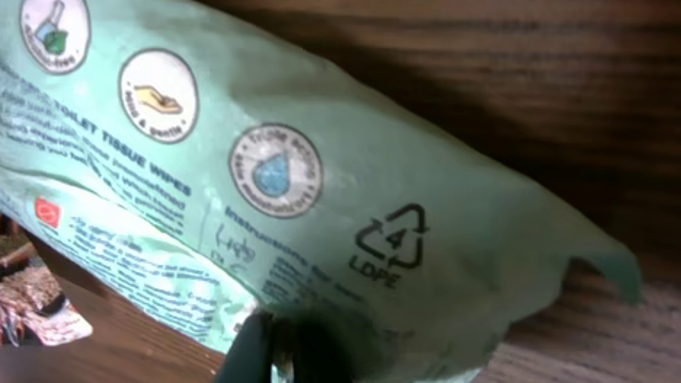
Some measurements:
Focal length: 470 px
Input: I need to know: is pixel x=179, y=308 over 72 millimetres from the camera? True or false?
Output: true
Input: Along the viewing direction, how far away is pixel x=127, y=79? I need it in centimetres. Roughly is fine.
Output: The camera is 7 centimetres from pixel x=127, y=79.
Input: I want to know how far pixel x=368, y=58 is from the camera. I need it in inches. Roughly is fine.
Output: Pixel x=368, y=58 sits about 3 inches away.
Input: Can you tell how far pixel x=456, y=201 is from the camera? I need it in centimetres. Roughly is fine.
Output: The depth is 7 centimetres.
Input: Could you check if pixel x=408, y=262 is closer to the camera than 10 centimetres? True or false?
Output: true
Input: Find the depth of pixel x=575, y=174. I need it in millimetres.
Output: Depth: 69 millimetres.
